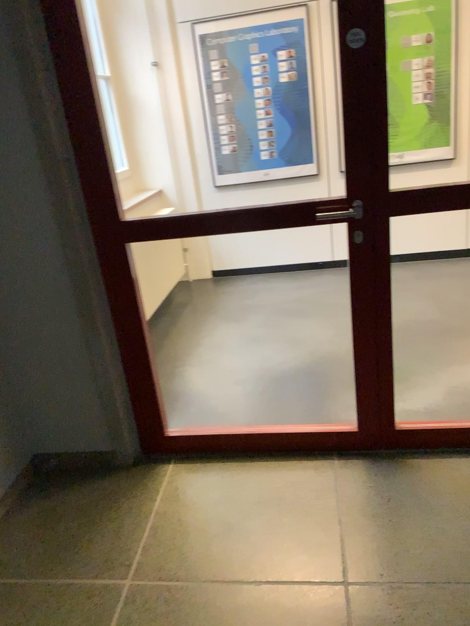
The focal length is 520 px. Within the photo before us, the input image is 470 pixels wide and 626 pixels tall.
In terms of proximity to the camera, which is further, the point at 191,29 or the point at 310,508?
the point at 191,29

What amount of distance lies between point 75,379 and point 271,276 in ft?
8.85

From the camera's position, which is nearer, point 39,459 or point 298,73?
point 39,459

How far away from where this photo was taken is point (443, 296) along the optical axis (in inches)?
149

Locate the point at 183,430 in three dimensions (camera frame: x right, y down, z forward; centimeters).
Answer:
(-24, 60, 250)

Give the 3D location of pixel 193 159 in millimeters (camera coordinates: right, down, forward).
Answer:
(-352, -1280, 4531)

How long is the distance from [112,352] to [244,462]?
748 mm

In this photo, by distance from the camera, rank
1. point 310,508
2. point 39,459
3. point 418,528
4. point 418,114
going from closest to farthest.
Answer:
point 418,528 < point 310,508 < point 39,459 < point 418,114

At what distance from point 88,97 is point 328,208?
0.95 metres

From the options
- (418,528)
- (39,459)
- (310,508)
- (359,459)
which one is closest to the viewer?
(418,528)

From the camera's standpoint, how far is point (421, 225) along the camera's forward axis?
15.0ft

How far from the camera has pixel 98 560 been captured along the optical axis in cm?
186

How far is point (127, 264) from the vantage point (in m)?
2.12

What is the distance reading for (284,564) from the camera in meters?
1.74

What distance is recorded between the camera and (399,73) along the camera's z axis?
4.07m

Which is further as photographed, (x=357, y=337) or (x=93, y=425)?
(x=93, y=425)

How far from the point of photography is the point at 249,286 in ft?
14.9

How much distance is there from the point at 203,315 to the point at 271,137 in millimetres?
1642

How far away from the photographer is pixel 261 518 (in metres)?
1.95

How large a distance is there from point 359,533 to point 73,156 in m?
1.70

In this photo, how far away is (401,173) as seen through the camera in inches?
168

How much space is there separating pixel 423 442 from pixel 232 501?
0.84m

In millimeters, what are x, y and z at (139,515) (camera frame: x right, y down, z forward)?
(-370, 823, 2043)
